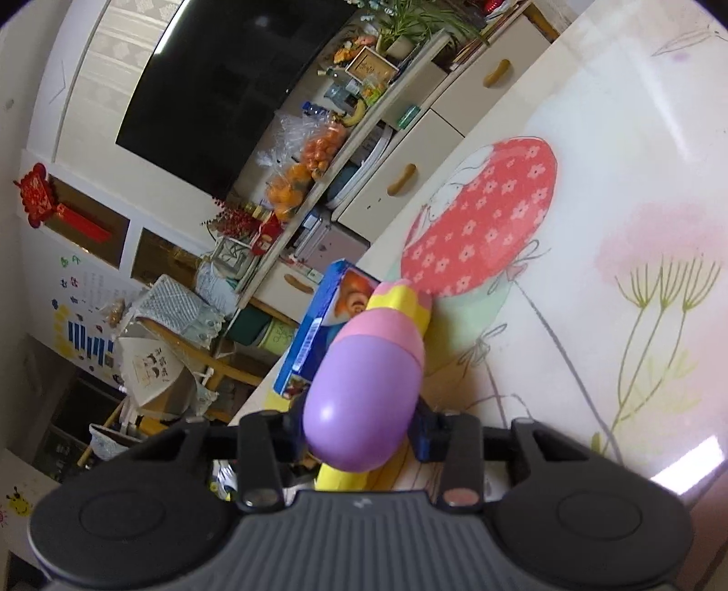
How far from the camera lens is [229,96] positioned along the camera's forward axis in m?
1.131

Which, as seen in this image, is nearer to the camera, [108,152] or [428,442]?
[428,442]

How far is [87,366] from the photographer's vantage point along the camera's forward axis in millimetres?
2294

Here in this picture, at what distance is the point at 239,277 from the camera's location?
153.9 centimetres

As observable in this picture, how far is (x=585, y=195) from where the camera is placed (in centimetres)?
14.8

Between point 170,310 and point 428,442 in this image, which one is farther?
point 170,310

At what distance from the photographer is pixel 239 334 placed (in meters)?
1.693

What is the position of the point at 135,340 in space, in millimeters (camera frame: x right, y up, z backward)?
(-1081, -108, -1337)

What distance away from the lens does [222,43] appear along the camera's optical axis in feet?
3.175

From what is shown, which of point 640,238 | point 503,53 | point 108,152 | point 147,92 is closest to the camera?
point 640,238

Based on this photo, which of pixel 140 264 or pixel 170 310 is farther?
pixel 140 264

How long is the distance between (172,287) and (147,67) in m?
1.143

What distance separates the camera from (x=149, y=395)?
136.1cm

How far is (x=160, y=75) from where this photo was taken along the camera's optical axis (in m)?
1.007

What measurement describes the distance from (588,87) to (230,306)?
1760 millimetres

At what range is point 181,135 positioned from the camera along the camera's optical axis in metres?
1.214

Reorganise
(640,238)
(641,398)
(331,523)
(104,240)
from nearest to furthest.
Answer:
(331,523)
(641,398)
(640,238)
(104,240)

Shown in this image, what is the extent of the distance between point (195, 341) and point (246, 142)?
0.957 metres

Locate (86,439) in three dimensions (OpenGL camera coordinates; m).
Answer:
(-3.497, -1.537, -2.978)

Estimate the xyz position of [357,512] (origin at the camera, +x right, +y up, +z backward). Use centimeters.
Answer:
(-0.1, -3.5, -5.3)

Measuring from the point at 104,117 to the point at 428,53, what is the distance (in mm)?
1566

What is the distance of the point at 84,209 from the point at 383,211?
1.734 metres

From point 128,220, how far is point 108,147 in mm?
437
